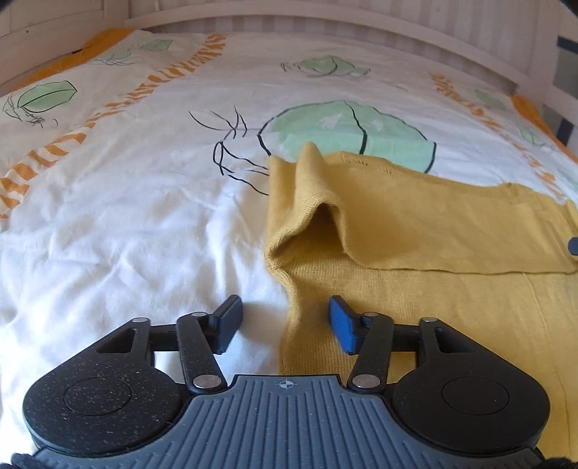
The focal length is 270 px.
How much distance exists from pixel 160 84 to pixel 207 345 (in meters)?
0.594

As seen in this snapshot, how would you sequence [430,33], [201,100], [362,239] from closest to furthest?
[362,239] < [201,100] < [430,33]

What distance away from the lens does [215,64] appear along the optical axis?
61.6 cm

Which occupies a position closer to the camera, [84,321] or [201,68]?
[84,321]

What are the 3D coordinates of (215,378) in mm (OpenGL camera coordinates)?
(-18, -36, -62)

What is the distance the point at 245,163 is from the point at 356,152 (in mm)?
125

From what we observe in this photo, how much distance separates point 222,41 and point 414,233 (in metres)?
0.967

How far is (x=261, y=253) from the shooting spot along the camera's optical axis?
17.4 centimetres

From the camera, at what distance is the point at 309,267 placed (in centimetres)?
15.9

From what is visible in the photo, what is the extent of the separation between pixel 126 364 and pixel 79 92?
64.1 centimetres

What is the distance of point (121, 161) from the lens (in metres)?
0.244

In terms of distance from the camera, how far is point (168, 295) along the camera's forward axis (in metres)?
0.143

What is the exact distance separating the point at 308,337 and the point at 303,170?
0.356ft

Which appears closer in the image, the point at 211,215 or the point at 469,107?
the point at 211,215

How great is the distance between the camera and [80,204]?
0.192m

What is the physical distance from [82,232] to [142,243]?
0.061m

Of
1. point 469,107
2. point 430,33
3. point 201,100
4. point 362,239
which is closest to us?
point 362,239

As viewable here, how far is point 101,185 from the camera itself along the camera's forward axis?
0.696 ft

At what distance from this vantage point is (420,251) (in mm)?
174

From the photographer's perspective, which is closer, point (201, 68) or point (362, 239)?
point (362, 239)

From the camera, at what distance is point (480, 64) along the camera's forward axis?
2.349 ft

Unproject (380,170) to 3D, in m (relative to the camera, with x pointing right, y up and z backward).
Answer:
(0.096, 0.071, -0.253)

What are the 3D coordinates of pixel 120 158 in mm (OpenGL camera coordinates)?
(-184, 91, -248)
